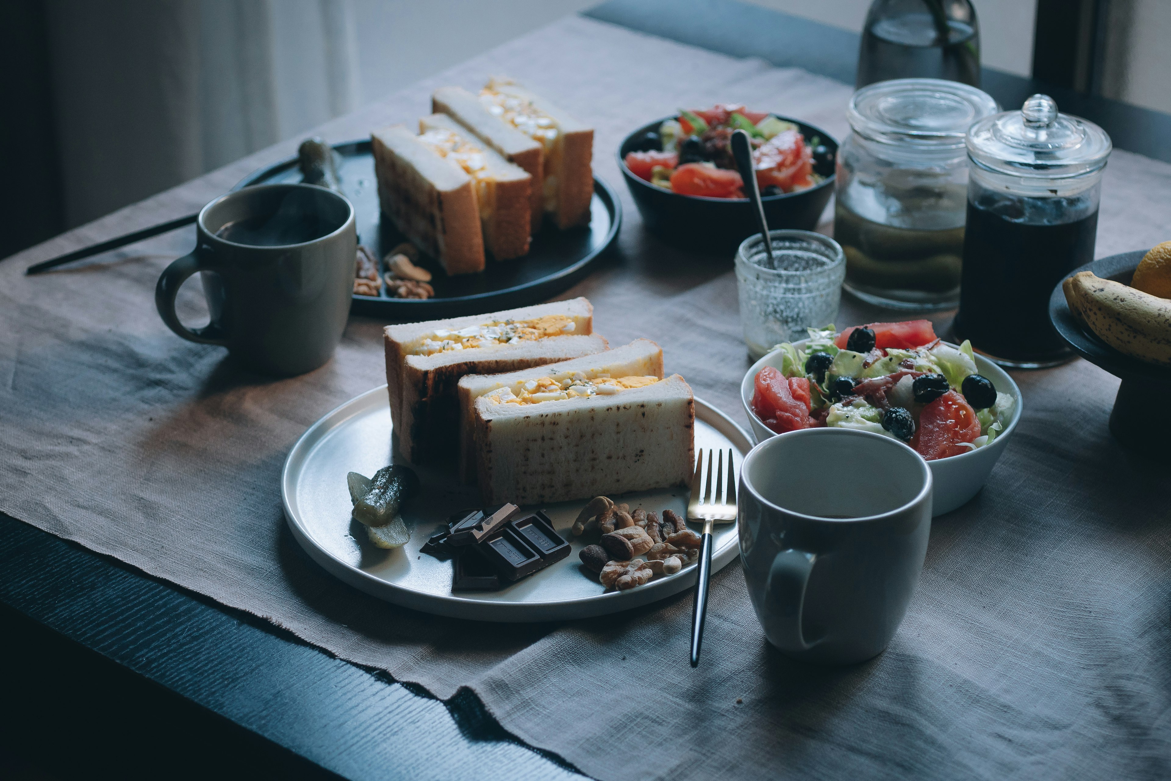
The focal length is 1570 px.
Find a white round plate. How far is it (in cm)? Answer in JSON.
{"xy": [446, 498], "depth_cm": 81.7}
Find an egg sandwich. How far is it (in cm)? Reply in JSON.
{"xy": [578, 429], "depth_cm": 79.2}
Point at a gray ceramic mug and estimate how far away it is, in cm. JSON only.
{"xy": [833, 539], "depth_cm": 65.5}
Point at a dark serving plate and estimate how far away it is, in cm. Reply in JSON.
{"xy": [465, 290], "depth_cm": 101.4}
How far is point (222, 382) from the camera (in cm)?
94.1
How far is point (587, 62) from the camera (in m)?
1.41
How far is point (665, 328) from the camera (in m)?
1.00
